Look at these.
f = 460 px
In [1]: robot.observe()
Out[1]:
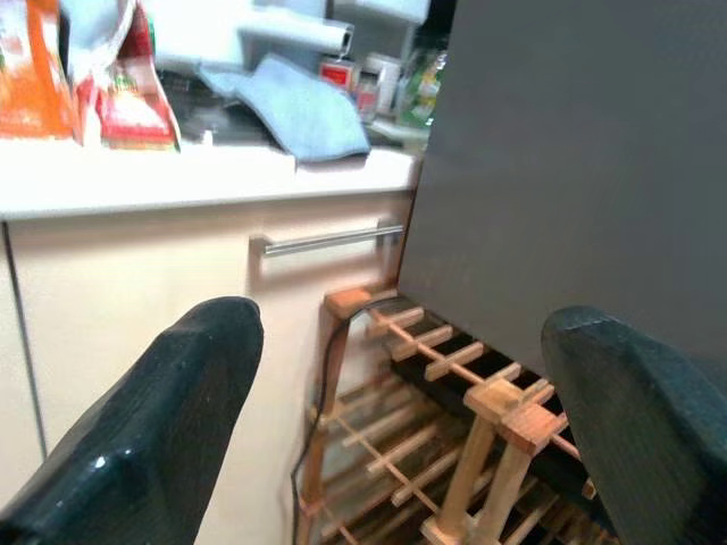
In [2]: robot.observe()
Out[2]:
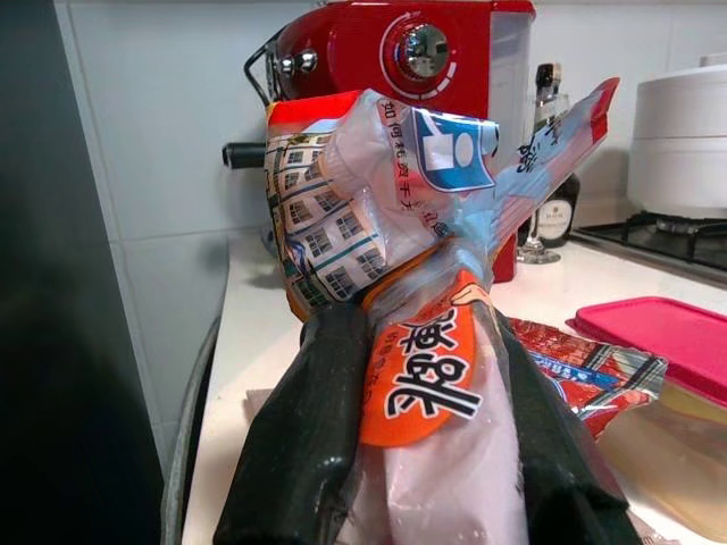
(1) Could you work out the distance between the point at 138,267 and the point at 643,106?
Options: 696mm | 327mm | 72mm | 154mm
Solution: 696mm
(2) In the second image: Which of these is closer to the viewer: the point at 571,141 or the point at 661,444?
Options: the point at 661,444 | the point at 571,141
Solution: the point at 571,141
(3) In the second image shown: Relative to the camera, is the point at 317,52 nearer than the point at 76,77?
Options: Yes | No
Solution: Yes
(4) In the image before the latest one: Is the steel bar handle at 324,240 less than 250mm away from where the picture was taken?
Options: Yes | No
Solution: No
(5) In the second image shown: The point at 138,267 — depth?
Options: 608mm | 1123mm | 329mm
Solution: 608mm
